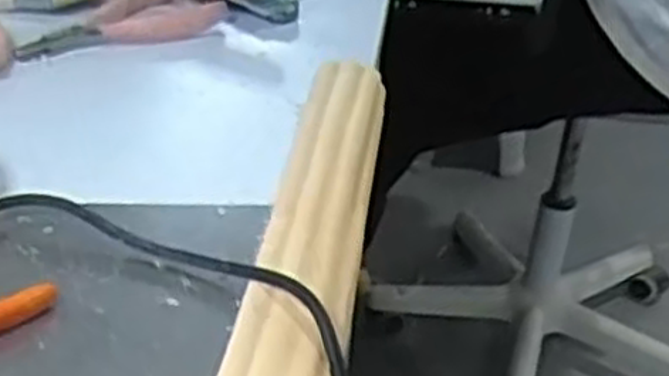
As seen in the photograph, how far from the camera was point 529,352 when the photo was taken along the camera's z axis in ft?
4.817

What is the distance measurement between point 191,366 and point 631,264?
140.6 centimetres

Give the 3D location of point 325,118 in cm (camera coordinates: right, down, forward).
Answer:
(-0.5, -3.5, 50.7)

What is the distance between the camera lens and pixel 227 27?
59.7 centimetres

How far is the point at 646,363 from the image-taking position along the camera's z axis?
1497 millimetres

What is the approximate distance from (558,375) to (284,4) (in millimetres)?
1008

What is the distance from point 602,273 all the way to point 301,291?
1.320 metres

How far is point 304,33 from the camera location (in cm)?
60.5

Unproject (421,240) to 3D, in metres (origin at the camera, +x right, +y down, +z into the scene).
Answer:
(0.141, 0.089, 1.737)

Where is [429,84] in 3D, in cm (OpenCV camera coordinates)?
(9.7, -11.0, 110.1)

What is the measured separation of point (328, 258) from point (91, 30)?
0.237 meters

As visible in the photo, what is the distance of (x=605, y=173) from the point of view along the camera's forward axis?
73.96 inches

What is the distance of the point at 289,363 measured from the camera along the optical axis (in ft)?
1.162

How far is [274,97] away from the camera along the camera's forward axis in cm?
53.3

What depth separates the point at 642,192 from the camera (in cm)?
191.6

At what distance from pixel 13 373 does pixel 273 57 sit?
11.23 inches

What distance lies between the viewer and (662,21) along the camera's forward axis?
3.886 feet

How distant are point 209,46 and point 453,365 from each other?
991 millimetres
